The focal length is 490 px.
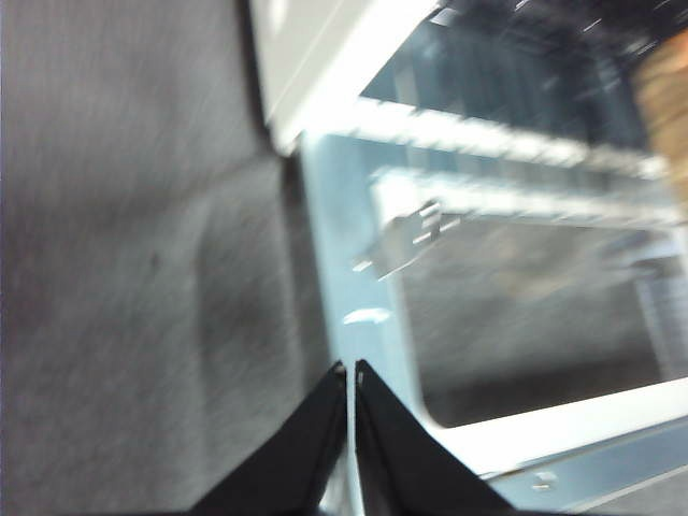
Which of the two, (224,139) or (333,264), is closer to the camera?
(333,264)

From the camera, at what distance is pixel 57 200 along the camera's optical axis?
0.610 ft

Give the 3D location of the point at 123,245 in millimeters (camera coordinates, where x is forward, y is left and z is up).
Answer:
(192, 90, 5)

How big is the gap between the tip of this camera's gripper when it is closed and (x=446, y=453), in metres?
0.056

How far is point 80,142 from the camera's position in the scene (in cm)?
19.7

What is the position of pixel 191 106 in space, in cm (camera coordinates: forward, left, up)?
(22.6, 7.4, 7.0)

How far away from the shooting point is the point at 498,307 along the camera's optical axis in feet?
0.904

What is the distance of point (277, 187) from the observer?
0.233 meters

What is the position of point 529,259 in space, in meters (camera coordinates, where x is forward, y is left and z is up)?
(0.302, -0.109, -0.001)

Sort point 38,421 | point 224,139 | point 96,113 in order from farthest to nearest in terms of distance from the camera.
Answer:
point 224,139 → point 96,113 → point 38,421

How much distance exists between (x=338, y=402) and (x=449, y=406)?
15.8 centimetres

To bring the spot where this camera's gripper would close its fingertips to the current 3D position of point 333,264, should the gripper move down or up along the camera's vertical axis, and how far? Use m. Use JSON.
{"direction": "up", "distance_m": 0.025}

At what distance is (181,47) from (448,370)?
20.4 cm

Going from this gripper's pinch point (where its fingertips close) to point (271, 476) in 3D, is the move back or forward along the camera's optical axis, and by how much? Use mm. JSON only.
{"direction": "back", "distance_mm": 60}

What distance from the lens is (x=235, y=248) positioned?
21.3 centimetres

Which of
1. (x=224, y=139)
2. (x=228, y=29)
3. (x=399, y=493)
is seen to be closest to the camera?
(x=399, y=493)

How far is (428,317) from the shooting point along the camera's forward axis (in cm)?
25.0

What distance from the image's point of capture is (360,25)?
0.141 meters

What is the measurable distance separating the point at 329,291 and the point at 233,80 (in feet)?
0.425

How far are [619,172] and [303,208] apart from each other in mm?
254

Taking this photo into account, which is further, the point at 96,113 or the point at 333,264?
the point at 96,113

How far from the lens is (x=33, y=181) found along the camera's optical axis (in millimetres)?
184

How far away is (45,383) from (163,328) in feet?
0.136

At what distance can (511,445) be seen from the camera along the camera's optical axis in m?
0.196

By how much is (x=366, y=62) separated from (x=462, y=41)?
183 millimetres

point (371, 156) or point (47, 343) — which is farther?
point (371, 156)

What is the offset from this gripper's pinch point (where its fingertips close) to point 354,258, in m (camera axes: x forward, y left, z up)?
(0.055, -0.001, 0.027)
